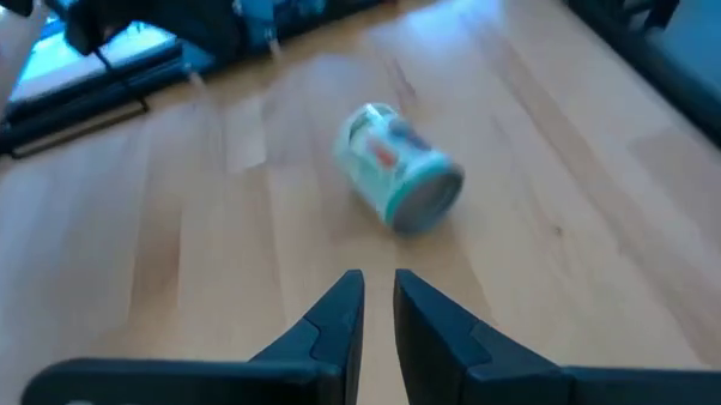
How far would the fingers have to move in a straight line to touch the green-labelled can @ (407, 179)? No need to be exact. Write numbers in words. Fifteen centimetres.
